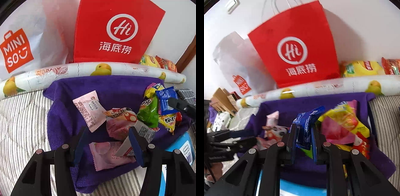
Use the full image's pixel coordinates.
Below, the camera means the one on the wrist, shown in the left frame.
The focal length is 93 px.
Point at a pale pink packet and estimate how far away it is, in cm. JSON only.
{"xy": [87, 111], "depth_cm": 17.7}
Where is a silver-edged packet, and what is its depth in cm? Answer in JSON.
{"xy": [124, 147], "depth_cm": 12.8}
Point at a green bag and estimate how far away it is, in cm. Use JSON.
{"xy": [148, 113], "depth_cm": 18.5}
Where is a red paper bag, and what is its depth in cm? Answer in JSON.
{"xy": [116, 33], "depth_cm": 18.1}
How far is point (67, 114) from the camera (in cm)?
15.2
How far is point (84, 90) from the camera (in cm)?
20.8
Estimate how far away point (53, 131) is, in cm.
11.8
